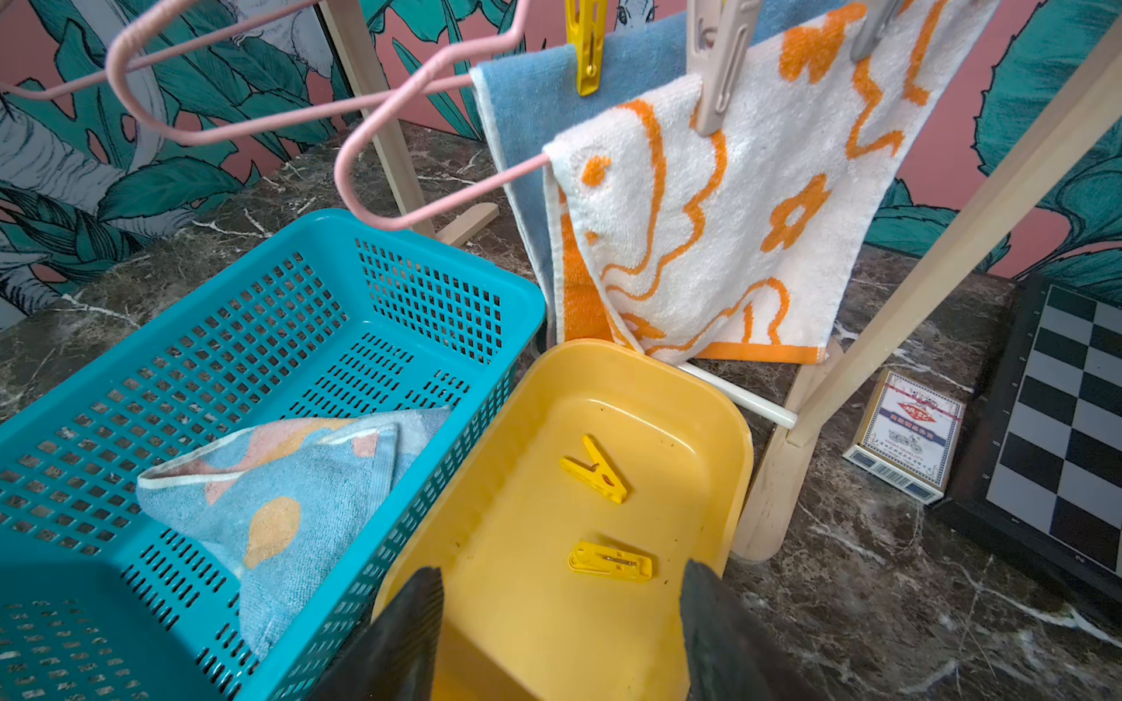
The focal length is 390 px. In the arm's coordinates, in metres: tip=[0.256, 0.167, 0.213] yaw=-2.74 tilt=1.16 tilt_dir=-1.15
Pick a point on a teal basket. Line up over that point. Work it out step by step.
Teal basket: pixel (425, 251)
Going straight down, the gripper lands at: (571, 664)
Offset right in the image ≈ -0.113 m
Offset up in the image ≈ 0.246 m
Image right, in the arm's axes = (cos(yaw), sin(yaw)) = (cos(-2.74), sin(-2.74)) = (-0.920, -0.391)
Image up, in the arm's axes = (-sin(yaw), cos(yaw)) = (0.391, -0.920)
Move = offset right × image right + offset up × image up = -0.113 × (-0.920, -0.391) + 0.246 × (0.391, -0.920) = (0.200, -0.182) m
Target = tip + move = (0.256, 0.167) + (0.200, -0.182) = (0.456, -0.015) m
Distance to move = √(0.200² + (-0.182)²) = 0.270 m
Lined up to begin with (within 0.02 m)? 0.270 ≥ 0.02, so no
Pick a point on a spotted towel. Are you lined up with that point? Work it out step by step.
Spotted towel: pixel (304, 485)
Going straight down, the gripper lands at: (571, 664)
Offset right in the image ≈ -0.179 m
Offset up in the image ≈ 0.088 m
Image right, in the arm's axes = (cos(yaw), sin(yaw)) = (cos(-2.74), sin(-2.74)) = (-0.920, -0.391)
Image up, in the arm's axes = (-sin(yaw), cos(yaw)) = (0.391, -0.920)
Move = offset right × image right + offset up × image up = -0.179 × (-0.920, -0.391) + 0.088 × (0.391, -0.920) = (0.199, -0.011) m
Target = tip + move = (0.256, 0.167) + (0.199, -0.011) = (0.455, 0.156) m
Distance to move = √(0.199² + (-0.011)²) = 0.199 m
Lined up (within 0.02 m)? 0.199 ≥ 0.02, so no
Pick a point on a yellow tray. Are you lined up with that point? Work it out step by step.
Yellow tray: pixel (529, 515)
Going straight down, the gripper lands at: (571, 664)
Offset right in the image ≈ -0.030 m
Offset up in the image ≈ 0.086 m
Image right, in the arm's axes = (cos(yaw), sin(yaw)) = (cos(-2.74), sin(-2.74)) = (-0.920, -0.391)
Image up, in the arm's axes = (-sin(yaw), cos(yaw)) = (0.391, -0.920)
Move = offset right × image right + offset up × image up = -0.030 × (-0.920, -0.391) + 0.086 × (0.391, -0.920) = (0.061, -0.067) m
Target = tip + move = (0.256, 0.167) + (0.061, -0.067) = (0.317, 0.100) m
Distance to move = √(0.061² + (-0.067)²) = 0.091 m
Lined up (within 0.02 m)? 0.091 ≥ 0.02, so no
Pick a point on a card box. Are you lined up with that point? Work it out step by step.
Card box: pixel (906, 438)
Going straight down, the gripper lands at: (571, 664)
Offset right in the image ≈ 0.260 m
Offset up in the image ≈ 0.131 m
Image right, in the arm's axes = (cos(yaw), sin(yaw)) = (cos(-2.74), sin(-2.74)) = (-0.920, -0.391)
Image up, in the arm's axes = (-sin(yaw), cos(yaw)) = (0.391, -0.920)
Move = offset right × image right + offset up × image up = 0.260 × (-0.920, -0.391) + 0.131 × (0.391, -0.920) = (-0.188, -0.222) m
Target = tip + move = (0.256, 0.167) + (-0.188, -0.222) = (0.068, -0.055) m
Distance to move = √((-0.188)² + (-0.222)²) = 0.291 m
Lined up (within 0.02 m)? 0.291 ≥ 0.02, so no
